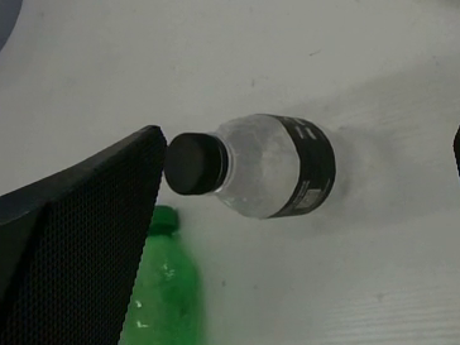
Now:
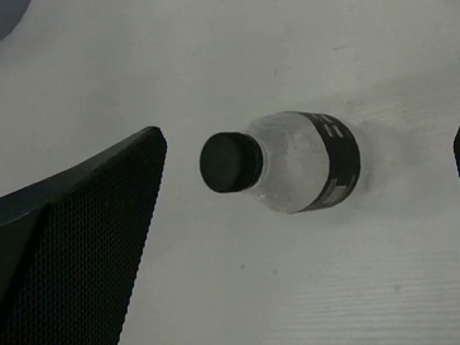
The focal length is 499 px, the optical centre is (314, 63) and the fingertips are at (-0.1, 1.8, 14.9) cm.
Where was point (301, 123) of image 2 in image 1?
[271, 124]
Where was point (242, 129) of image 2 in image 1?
[210, 131]
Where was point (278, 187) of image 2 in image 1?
[246, 190]
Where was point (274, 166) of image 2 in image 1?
[241, 167]
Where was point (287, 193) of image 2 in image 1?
[256, 196]
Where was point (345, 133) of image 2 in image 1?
[318, 135]
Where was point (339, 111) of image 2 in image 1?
[316, 116]
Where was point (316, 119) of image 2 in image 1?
[288, 121]
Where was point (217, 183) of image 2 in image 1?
[179, 184]
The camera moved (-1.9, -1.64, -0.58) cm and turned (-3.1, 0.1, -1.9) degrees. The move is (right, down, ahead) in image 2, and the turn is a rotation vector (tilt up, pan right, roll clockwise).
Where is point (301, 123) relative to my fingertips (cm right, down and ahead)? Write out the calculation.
In image 1: (271, 124)
Lens distortion: small
Without the rotation = (271, 124) rotated by (3.1, -0.1, 1.9) degrees = (269, 95)
Shift in x = 269 − 301 = -32 px
Pixels from centre = 269 − 314 = -45 px
Depth = (focal length × move right − pixels from centre × move ahead) ÷ shift = (499 × (-1.9) − (-45) × (-0.58)) ÷ (-32) = (-948.1 − 26.1) ÷ (-32) = -974.2 ÷ (-32) = 30.4 cm
Right of the camera = (x − centre x) × depth ÷ focal length = (301 − 314) × 30.4 ÷ 499 = -0.8 cm
Down from the camera = (y − centre y) × depth ÷ focal length = (123 − 63) × 30.4 ÷ 499 = 3.7 cm
Offset = (right, down, depth) − fingertips = (-0.8, 3.7, 30.4) − (-0.1, 1.8, 14.9) = (-0.7, 1.9, 15.5) cm
Would closing now pinch that exact spot? no
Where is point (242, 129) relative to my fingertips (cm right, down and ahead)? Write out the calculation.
In image 1: (210, 131)
Lens distortion: small
Without the rotation = (210, 131) rotated by (3.1, -0.1, 1.9) degrees = (208, 100)
Shift in x = 208 − 242 = -34 px
Pixels from centre = 208 − 314 = -106 px
Depth = (focal length × move right − pixels from centre × move ahead) ÷ shift = (499 × (-1.9) − (-106) × (-0.58)) ÷ (-34) = (-948.1 − 61.48) ÷ (-34) = -1009.58 ÷ (-34) = 29.7 cm
Right of the camera = (x − centre x) × depth ÷ focal length = (242 − 314) × 29.7 ÷ 499 = -4.3 cm
Down from the camera = (y − centre y) × depth ÷ focal length = (129 − 63) × 29.7 ÷ 499 = 3.9 cm
Offset = (right, down, depth) − fingertips = (-4.3, 3.9, 29.7) − (-0.1, 1.8, 14.9) = (-4.2, 2.1, 14.8) cm
Would closing now pinch that exact spot? no
